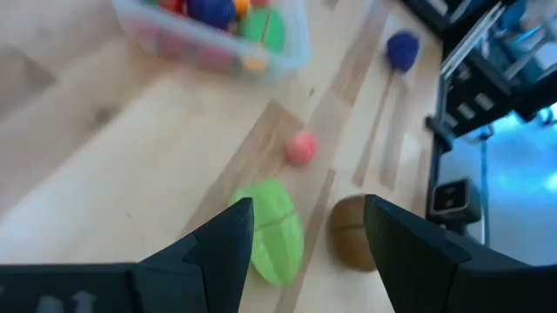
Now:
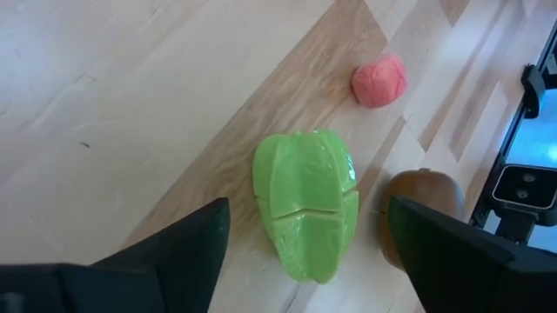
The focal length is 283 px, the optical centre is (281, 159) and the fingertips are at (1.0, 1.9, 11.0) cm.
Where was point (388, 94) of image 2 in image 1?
[306, 155]
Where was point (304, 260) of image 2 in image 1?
[270, 260]
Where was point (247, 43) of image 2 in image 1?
[213, 144]
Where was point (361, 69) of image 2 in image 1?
[288, 145]
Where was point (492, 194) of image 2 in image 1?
[431, 210]
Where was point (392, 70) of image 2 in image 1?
[306, 141]
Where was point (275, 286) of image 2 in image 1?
[263, 296]
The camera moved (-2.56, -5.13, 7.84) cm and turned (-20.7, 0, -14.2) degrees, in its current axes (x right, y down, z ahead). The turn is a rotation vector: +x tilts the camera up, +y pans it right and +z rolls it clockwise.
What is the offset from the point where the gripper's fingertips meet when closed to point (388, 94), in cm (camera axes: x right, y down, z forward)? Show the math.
Same point in image 1: (306, 155)
Lens distortion: small
With the camera's turn undone = (306, 155) rotated by (20.7, 0, 14.2) degrees = (321, 56)
Parallax in x = 321 − 388 = -67 px
Pixels from centre = 321 − 281 = 40 px
Depth = (focal length × move right − pixels from centre × move ahead) / parallax = (283 × (-2.56) − 40 × 7.84) / (-67) = (-724.48 − 313.6) / (-67) = -1038.08 / (-67) = 15.5 cm
Right of the camera = (x − centre x) × depth / focal length = (388 − 281) × 15.5 / 283 = 5.9 cm
Down from the camera = (y − centre y) × depth / focal length = (94 − 159) × 15.5 / 283 = -3.6 cm
From the fingertips = (right, down, depth) − fingertips = (5.9, -3.6, 15.5) − (1.0, 1.9, 11.0) = (4.9, -5.5, 4.5) cm
Between the fingers? no
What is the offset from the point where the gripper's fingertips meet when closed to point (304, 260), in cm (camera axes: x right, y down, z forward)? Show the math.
Same point in image 1: (270, 260)
Lens distortion: small
With the camera's turn undone = (270, 260) rotated by (20.7, 0, 14.2) degrees = (260, 149)
Parallax in y = 149 − 260 = -111 px
Pixels from centre = 149 − 159 = -10 px
Depth = (focal length × move down − pixels from centre × move ahead) / parallax = (283 × (-5.13) − (-10) × 7.84) / (-111) = (-1451.79 − (-78.4)) / (-111) = -1373.39 / (-111) = 12.4 cm
Right of the camera = (x − centre x) × depth / focal length = (304 − 281) × 12.4 / 283 = 1.0 cm
Down from the camera = (y − centre y) × depth / focal length = (260 − 159) × 12.4 / 283 = 4.4 cm
From the fingertips = (right, down, depth) − fingertips = (1.0, 4.4, 12.4) − (1.0, 1.9, 11.0) = (0.0, 2.5, 1.4) cm
Between the fingers? no
